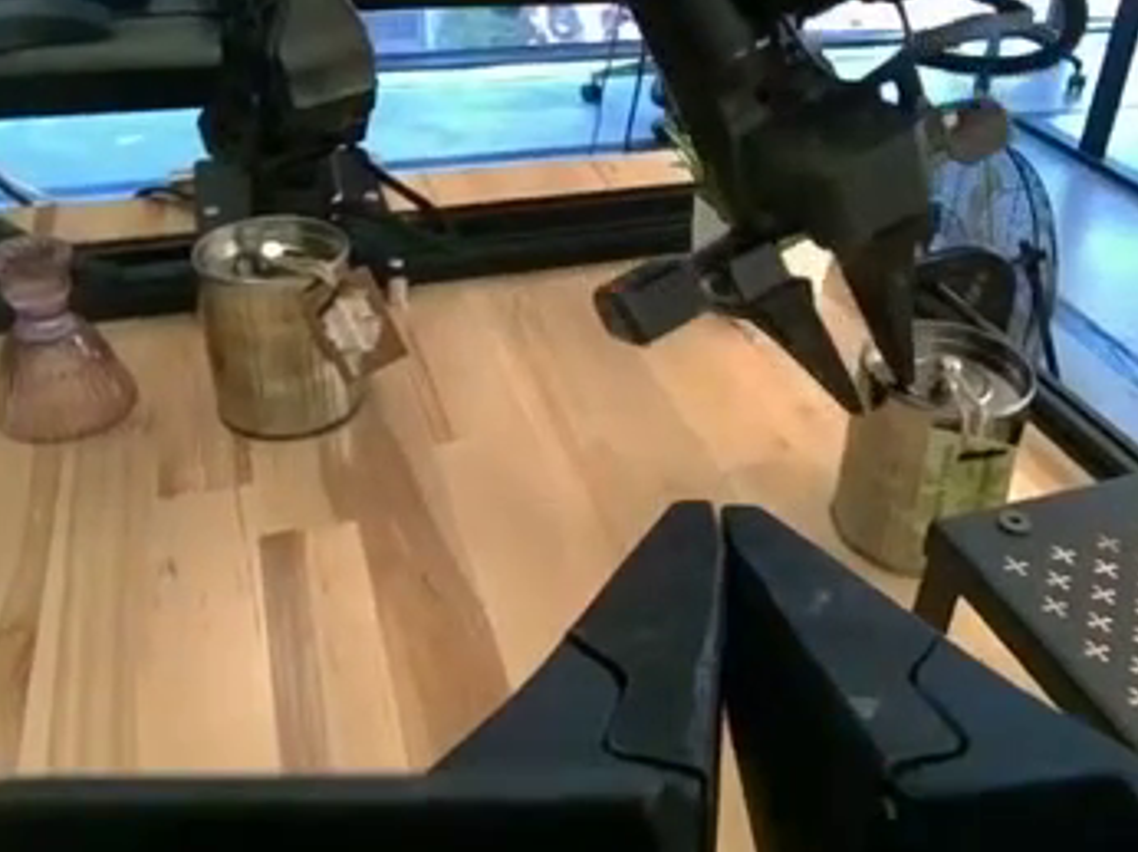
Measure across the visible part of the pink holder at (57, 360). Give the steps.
Real size ≈ 10.3 cm
Edge pixels: (58, 237), (63, 438)
Size in pixels = √((63 − 58)² + (438 − 237)²) = 201 px
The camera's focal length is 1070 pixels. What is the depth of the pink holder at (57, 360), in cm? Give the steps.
Depth = focal length × real size / size in pixels = 1070 × 10.3 / 201 = 54.8 cm
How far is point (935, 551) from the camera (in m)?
0.307
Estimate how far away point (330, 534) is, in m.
0.494
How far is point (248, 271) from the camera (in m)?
0.545
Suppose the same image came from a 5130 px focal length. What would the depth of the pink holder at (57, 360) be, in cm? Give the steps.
Depth = focal length × real size / size in pixels = 5130 × 10.3 / 201 = 262.9 cm
